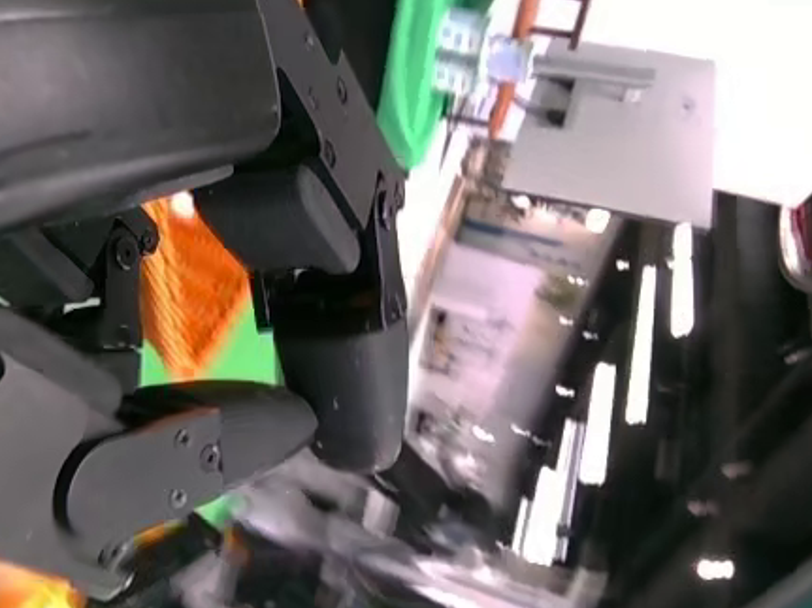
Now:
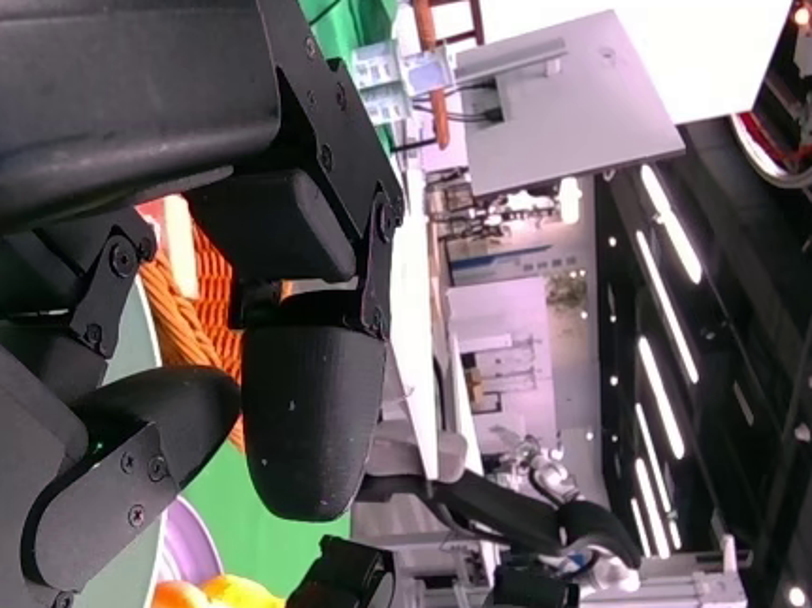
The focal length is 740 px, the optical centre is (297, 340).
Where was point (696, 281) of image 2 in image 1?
[675, 335]
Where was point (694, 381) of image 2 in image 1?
[630, 422]
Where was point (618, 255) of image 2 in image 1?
[620, 279]
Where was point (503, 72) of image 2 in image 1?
[584, 79]
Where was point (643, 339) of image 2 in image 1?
[605, 366]
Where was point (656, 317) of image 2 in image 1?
[624, 351]
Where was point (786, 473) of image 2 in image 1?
[665, 534]
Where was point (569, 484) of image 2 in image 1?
[470, 470]
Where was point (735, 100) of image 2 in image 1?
[786, 194]
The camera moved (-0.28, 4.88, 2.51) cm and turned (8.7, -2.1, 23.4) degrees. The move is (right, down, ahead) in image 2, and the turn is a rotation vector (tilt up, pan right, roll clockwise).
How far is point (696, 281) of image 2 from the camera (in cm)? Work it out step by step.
Same point in image 1: (675, 335)
Lens distortion: small
Without the rotation = (675, 335) rotated by (-8.7, 2.1, -23.4) degrees = (696, 288)
Shift in y = 288 − 281 = 7 px, too small to triangulate
Depth ≈ 582.2 cm
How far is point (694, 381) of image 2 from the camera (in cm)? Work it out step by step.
Same point in image 1: (630, 422)
Lens distortion: small
Without the rotation = (630, 422) rotated by (-8.7, 2.1, -23.4) degrees = (696, 387)
Shift in y = 387 − 381 = 6 px, too small to triangulate
Depth ≈ 596.8 cm
